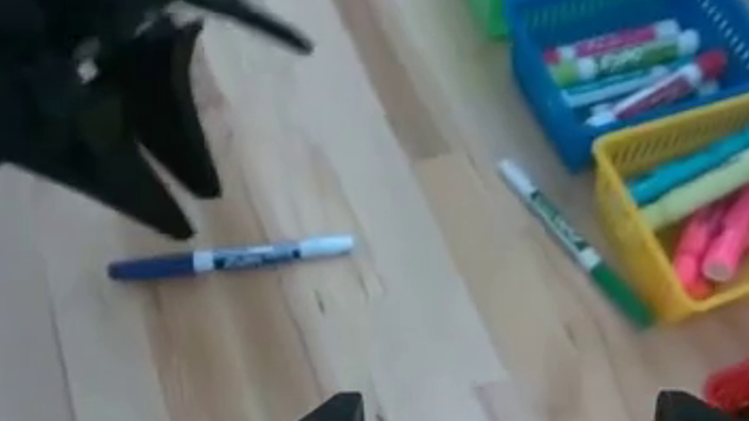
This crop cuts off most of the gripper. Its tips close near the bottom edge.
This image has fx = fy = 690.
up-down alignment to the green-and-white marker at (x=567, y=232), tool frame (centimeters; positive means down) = 5.5
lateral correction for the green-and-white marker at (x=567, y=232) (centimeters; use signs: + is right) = 6.2
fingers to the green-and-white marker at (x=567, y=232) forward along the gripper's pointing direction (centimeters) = 31.2
